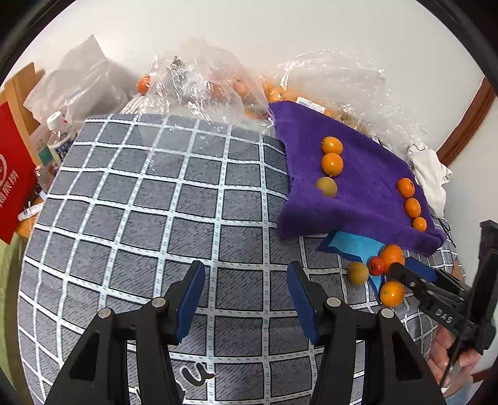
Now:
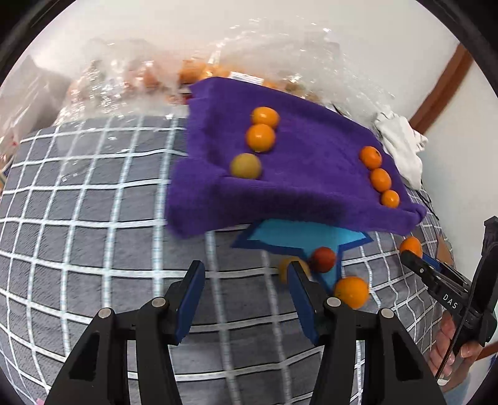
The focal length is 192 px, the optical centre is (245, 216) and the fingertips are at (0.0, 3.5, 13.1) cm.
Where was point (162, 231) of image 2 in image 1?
[269, 232]
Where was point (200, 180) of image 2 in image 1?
[309, 196]
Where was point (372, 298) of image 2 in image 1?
[403, 302]
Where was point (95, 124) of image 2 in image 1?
[182, 122]
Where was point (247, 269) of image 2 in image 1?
[327, 268]
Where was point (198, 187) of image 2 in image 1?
[308, 202]
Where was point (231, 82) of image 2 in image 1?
[303, 109]
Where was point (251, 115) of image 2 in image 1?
[322, 143]
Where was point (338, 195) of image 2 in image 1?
[383, 218]
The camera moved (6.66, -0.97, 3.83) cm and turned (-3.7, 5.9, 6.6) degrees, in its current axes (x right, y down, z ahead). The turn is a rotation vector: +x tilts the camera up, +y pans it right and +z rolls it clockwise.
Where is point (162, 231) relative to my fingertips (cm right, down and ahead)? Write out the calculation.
Match in image 1: (269, 232)
Lens distortion: too large to triangulate
Estimated depth ~ 13.6 cm
Right of the camera ~ -6.3 cm
Down from the camera ~ 1.2 cm
Offset = (right, down, depth) - fingertips = (-6.3, 1.2, 13.6) - (0.0, 3.5, 13.1) = (-6.3, -2.3, 0.5) cm
Would the fingertips close on that exact spot? no
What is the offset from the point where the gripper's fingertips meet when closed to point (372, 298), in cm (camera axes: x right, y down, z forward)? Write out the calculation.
Match in image 1: (403, 302)
Lens distortion: too large to triangulate
Estimated depth ~ 16.2 cm
Right of the camera ~ 13.8 cm
Down from the camera ~ 9.0 cm
Offset = (right, down, depth) - fingertips = (13.8, 9.0, 16.2) - (0.0, 3.5, 13.1) = (13.8, 5.5, 3.1) cm
Would the fingertips close on that exact spot? no
